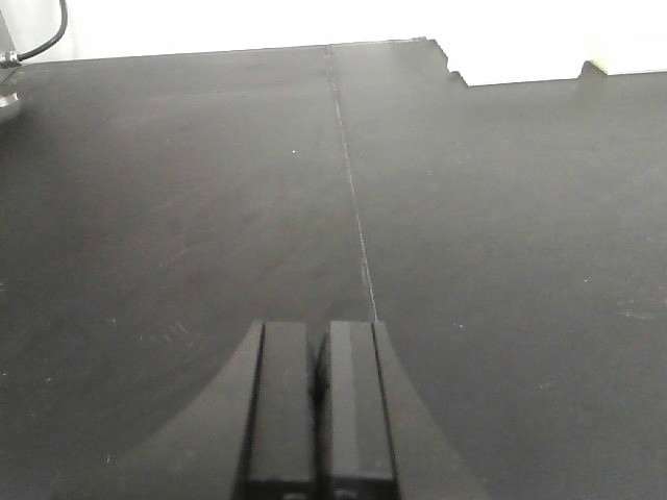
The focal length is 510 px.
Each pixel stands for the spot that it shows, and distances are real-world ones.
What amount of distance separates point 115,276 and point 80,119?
1.032ft

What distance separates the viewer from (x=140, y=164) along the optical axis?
1.596ft

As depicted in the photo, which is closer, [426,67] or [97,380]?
[97,380]

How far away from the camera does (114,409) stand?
10.44 inches

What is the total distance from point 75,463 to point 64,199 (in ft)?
0.864

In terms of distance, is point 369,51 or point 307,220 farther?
point 369,51

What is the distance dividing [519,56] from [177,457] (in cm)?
62.7

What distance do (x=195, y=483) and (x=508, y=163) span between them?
1.415 ft

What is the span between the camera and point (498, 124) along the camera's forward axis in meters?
0.513

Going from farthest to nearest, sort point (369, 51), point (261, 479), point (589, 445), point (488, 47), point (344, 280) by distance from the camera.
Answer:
point (369, 51)
point (488, 47)
point (344, 280)
point (589, 445)
point (261, 479)

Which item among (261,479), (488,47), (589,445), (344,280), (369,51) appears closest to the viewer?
(261,479)

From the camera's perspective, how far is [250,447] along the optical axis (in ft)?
0.253

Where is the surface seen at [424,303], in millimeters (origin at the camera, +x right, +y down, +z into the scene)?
(64, 48, 319)

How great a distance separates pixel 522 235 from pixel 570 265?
38 mm

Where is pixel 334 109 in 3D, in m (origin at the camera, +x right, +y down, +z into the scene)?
(0.014, -0.132, 0.581)

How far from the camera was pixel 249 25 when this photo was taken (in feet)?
2.488

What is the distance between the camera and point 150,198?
0.440 meters

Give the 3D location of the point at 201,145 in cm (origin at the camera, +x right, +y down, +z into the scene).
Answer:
(-12.1, -8.2, 51.9)

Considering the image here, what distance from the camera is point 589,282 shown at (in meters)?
0.328

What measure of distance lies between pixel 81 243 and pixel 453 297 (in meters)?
0.271

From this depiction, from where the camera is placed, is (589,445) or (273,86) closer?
(589,445)

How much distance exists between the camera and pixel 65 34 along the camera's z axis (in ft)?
2.435

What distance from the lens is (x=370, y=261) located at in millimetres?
356
